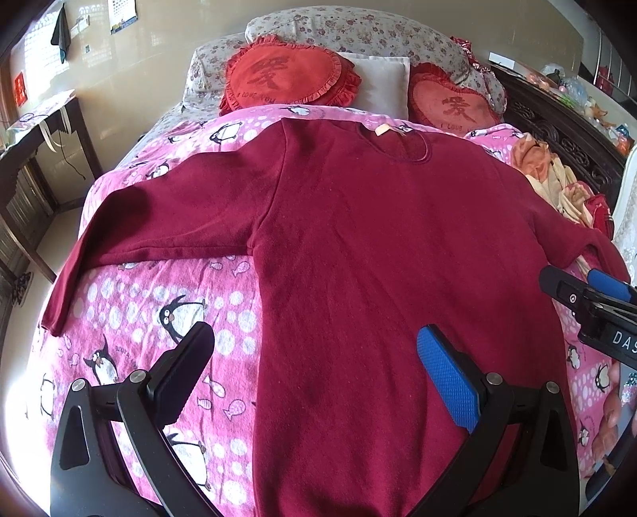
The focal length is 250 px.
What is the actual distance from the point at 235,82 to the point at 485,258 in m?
0.771

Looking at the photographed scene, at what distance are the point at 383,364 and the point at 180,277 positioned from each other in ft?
0.692

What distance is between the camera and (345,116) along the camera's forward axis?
1.187 feet

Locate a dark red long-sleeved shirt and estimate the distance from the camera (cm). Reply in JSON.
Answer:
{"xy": [378, 247], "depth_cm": 23.4}

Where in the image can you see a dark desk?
(36, 131)

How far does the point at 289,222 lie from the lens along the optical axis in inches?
9.57

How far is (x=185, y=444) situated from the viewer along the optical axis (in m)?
0.140

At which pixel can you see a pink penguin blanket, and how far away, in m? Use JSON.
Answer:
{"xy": [131, 314], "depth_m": 0.196}

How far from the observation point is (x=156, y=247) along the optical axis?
0.743 ft

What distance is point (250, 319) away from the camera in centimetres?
21.5

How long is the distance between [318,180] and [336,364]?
18.7 cm

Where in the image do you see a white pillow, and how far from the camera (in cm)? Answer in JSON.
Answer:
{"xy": [382, 84], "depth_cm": 58.9}

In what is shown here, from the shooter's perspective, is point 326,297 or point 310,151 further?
point 310,151

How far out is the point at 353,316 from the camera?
0.205 m

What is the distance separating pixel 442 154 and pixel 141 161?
52.7 centimetres

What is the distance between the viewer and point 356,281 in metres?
0.220

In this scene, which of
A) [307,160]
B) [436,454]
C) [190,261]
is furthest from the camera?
[307,160]

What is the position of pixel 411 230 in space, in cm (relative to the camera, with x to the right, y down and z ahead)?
(9.9, -3.1, 23.8)

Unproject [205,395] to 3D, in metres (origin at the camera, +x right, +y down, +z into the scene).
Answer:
(-0.092, 0.114, 0.169)

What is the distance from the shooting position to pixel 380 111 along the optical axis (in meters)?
0.609

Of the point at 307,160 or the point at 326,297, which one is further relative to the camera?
the point at 307,160
